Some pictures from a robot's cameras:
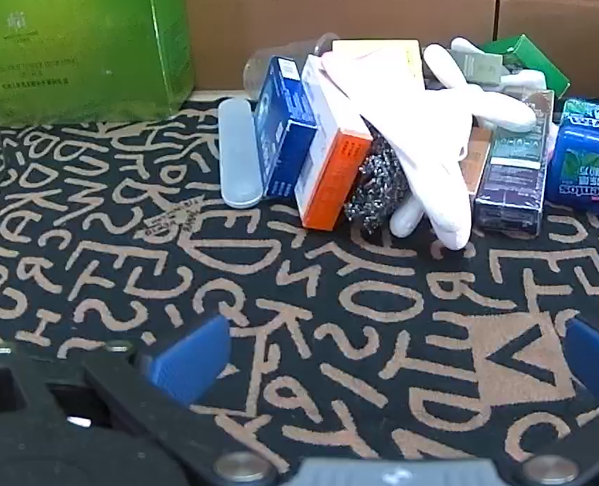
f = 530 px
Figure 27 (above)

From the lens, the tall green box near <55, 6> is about 0.380 meters away.
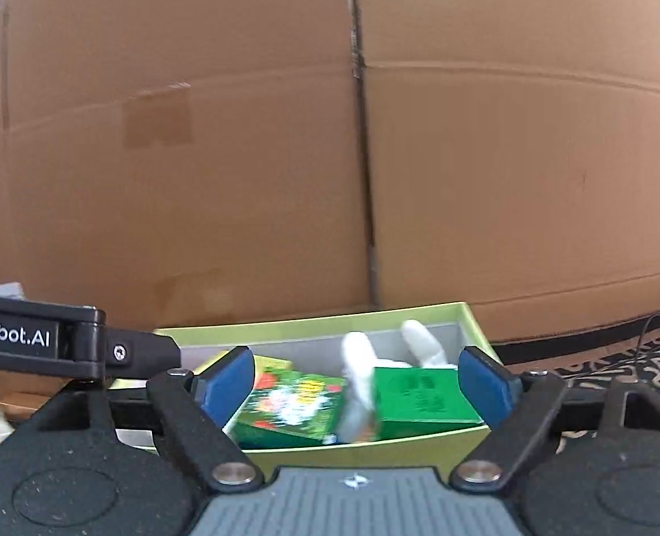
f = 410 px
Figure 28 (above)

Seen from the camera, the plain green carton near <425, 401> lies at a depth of 0.239 meters.
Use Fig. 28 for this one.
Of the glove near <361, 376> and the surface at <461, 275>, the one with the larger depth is the surface at <461, 275>.
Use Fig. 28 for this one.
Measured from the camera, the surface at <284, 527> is 0.046 meters away.
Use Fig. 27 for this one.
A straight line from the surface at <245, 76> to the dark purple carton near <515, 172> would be 0.255 meters long.
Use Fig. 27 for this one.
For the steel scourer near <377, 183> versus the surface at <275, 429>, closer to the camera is the surface at <275, 429>.
